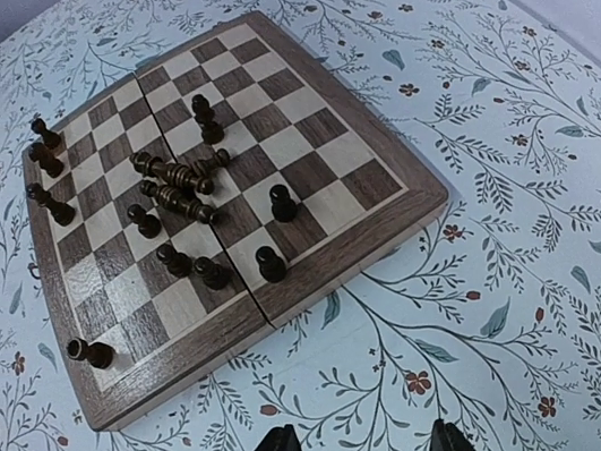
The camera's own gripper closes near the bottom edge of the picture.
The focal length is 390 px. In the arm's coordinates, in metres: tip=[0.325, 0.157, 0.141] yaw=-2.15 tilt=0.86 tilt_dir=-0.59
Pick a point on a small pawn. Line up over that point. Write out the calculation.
Small pawn: pixel (273, 269)
Spot straight below the gripper: (358, 422)
Gap right in the image ≈ -0.048 m
Gap up in the image ≈ 0.087 m
Image right, in the arm's axes = (cos(yaw), sin(yaw)) = (cos(-2.15), sin(-2.15)) = (-0.547, -0.837)
Image up, in the arm's axes = (-sin(yaw), cos(yaw)) = (0.837, -0.547)
Move = gap right × image right + gap up × image up = -0.048 × (-0.547, -0.837) + 0.087 × (0.837, -0.547) = (0.099, -0.007) m
Target = tip + move = (0.325, 0.157) + (0.099, -0.007) = (0.424, 0.150) m
Distance to move = √(0.099² + (-0.007)²) = 0.099 m
Lined up to begin with (within 0.02 m)? 0.099 ≥ 0.02, so no
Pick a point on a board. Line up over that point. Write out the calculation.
Board: pixel (299, 133)
Spot straight below the gripper: (358, 422)
Gap right in the image ≈ -0.040 m
Gap up in the image ≈ 0.195 m
Image right, in the arm's axes = (cos(yaw), sin(yaw)) = (cos(-2.15), sin(-2.15)) = (-0.547, -0.837)
Image up, in the arm's axes = (-sin(yaw), cos(yaw)) = (0.837, -0.547)
Move = gap right × image right + gap up × image up = -0.040 × (-0.547, -0.837) + 0.195 × (0.837, -0.547) = (0.185, -0.073) m
Target = tip + move = (0.325, 0.157) + (0.185, -0.073) = (0.510, 0.084) m
Distance to move = √(0.185² + (-0.073)²) = 0.199 m
Lined up to begin with (within 0.02 m)? 0.199 ≥ 0.02, so no
